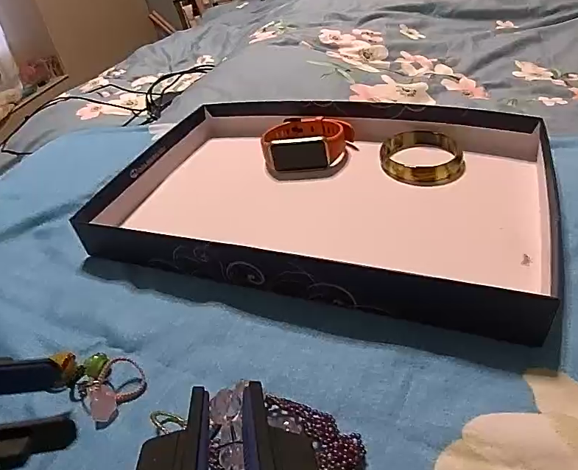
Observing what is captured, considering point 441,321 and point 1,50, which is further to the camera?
point 1,50

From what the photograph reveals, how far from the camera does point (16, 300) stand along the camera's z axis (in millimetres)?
277

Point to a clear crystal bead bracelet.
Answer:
(229, 421)

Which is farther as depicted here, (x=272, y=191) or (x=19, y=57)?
(x=19, y=57)

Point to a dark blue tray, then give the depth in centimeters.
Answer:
(316,277), 21.8 centimeters

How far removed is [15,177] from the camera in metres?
0.464

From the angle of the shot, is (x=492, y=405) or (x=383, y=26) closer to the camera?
(x=492, y=405)

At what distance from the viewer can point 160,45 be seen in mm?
1292

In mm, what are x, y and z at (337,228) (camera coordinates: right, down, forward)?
(30, -4, 276)

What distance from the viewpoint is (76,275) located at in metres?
0.288

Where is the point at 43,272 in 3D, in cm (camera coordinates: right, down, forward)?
(-18.0, 2.4, 29.9)

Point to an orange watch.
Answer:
(305,149)

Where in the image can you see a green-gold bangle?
(423,159)

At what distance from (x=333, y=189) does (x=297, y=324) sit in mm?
119

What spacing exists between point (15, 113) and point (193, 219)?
225.0 cm

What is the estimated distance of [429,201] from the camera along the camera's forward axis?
0.281 metres

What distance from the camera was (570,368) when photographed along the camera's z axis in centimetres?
17.1

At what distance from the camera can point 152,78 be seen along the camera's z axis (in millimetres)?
1070

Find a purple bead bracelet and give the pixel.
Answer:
(316, 435)

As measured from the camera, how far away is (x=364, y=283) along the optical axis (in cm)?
20.6

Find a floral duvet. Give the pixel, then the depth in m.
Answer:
(441, 23), 0.952 m

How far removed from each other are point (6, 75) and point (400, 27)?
2393 millimetres

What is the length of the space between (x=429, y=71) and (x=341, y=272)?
68.2 cm
